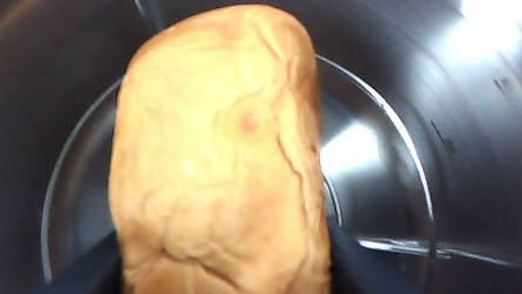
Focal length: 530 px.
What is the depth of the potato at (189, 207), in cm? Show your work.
Real size ≈ 3.9 cm
Opposite edges: (111, 213), (324, 197)
Size in the image = √((324 - 111)² + (213 - 197)²) = 214 px
Distance from the camera = focal length · real size / size in the image = 530 · 3.9 / 214 = 9.7 cm
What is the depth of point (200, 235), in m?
0.089
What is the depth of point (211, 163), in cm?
9.1
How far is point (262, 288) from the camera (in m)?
0.088
